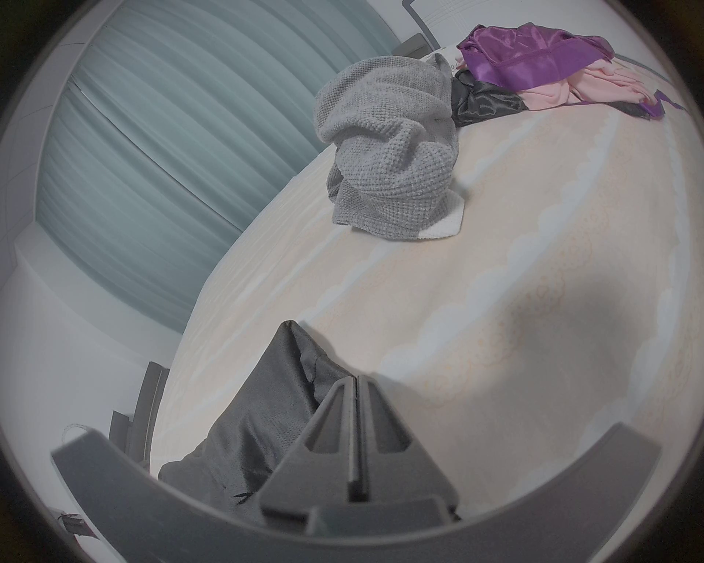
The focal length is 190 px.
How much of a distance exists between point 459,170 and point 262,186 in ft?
4.29

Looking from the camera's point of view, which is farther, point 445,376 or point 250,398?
point 250,398

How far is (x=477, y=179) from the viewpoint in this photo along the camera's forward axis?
0.12 m

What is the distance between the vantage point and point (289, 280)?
0.669ft

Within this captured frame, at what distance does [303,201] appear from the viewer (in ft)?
1.24

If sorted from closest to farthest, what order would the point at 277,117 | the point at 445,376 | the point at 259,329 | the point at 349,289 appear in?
1. the point at 445,376
2. the point at 349,289
3. the point at 259,329
4. the point at 277,117

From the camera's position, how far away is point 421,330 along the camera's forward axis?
0.09 m

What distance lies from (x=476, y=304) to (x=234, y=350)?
25.4cm

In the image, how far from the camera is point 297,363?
0.11 m

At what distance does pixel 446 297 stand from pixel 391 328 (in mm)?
33

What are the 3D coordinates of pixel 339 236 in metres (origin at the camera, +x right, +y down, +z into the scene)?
(-0.012, -0.046, 0.188)

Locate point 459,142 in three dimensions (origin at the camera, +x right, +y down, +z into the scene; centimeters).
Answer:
(11.5, -14.7, 15.5)

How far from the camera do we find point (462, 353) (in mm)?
70

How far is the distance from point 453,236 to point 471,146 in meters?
0.12

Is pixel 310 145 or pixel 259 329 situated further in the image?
pixel 310 145

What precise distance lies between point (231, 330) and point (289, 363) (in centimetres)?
19.7

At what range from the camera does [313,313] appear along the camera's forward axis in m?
0.15

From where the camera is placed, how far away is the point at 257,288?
26.4cm

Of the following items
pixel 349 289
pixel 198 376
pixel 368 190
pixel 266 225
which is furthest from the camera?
pixel 266 225

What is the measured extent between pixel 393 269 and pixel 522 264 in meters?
0.07

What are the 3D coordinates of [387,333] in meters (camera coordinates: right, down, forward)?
(0.019, 0.027, 0.098)

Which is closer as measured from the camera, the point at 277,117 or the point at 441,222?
the point at 441,222

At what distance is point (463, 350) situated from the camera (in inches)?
2.76
